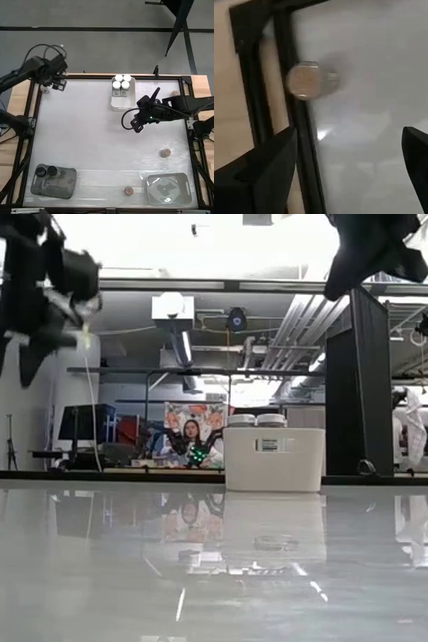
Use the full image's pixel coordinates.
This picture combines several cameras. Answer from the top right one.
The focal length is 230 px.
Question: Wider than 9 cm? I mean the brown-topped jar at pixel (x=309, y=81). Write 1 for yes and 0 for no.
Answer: 0

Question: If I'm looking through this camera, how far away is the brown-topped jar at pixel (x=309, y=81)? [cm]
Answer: Roughly 23.4 cm.

